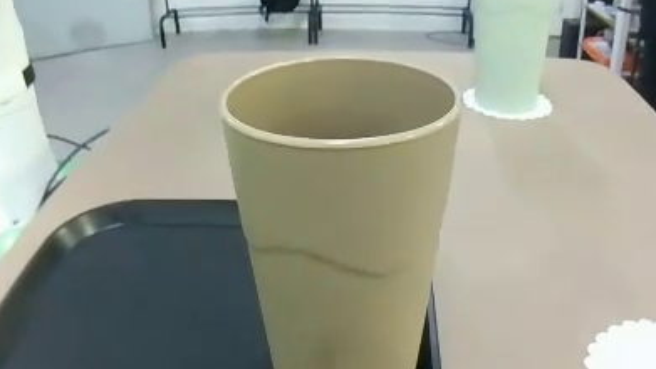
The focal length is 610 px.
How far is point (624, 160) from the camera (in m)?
0.517
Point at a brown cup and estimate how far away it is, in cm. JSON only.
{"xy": [344, 151], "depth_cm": 17.6}
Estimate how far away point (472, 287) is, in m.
0.372
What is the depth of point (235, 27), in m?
3.925
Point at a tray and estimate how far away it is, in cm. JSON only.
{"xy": [140, 294], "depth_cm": 36.5}
